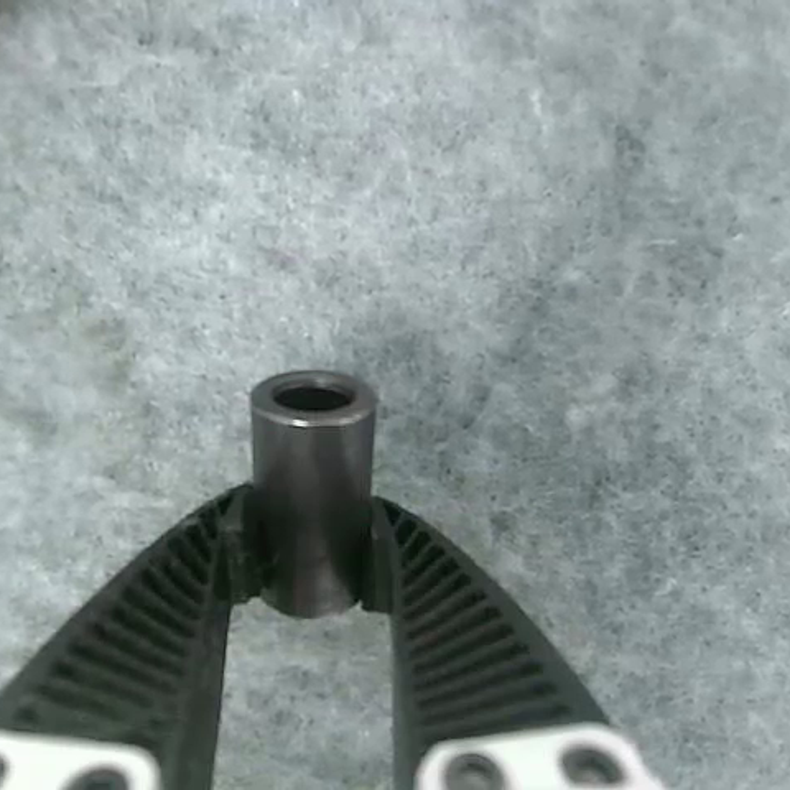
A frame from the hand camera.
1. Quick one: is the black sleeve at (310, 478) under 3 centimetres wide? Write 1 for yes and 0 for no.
1
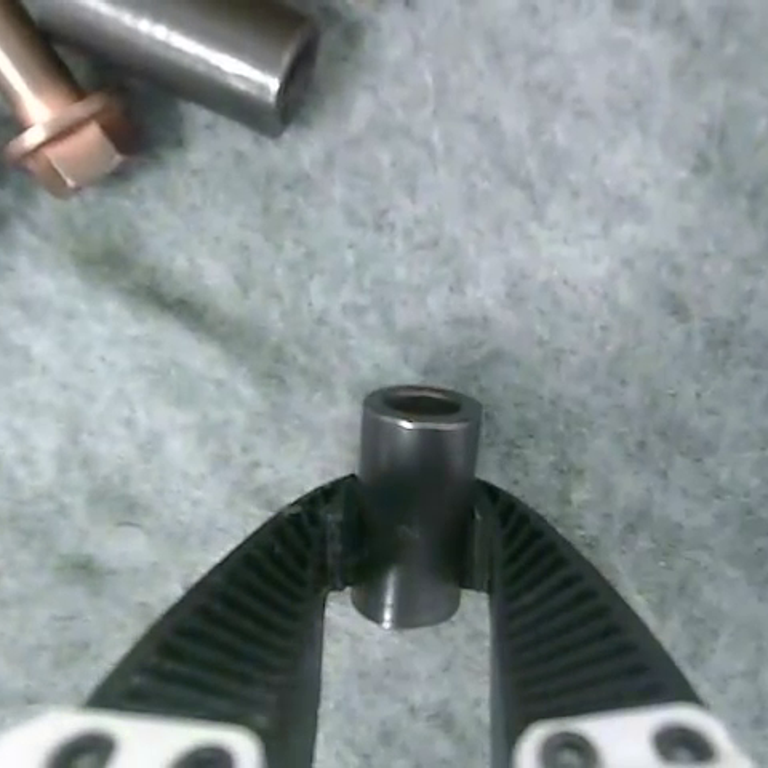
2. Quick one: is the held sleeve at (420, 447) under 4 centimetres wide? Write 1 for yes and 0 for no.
1
